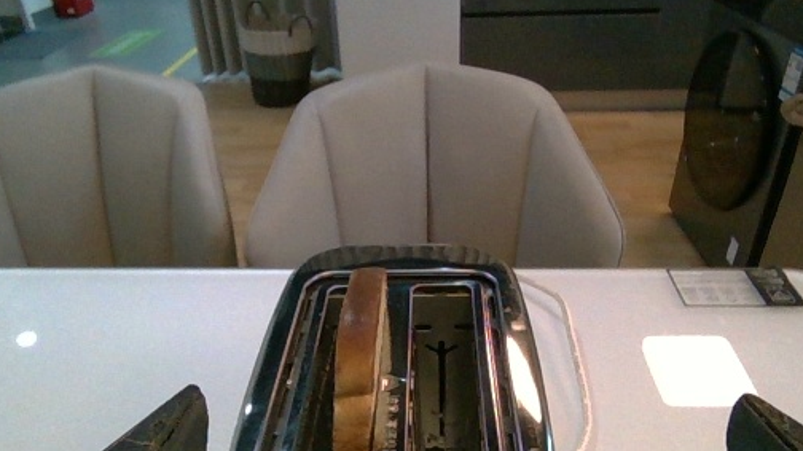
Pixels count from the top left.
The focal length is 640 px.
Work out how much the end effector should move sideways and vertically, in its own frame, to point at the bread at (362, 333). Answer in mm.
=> Shift 34mm left and 114mm down.
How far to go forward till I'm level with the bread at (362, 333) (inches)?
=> Approx. 7.1in.
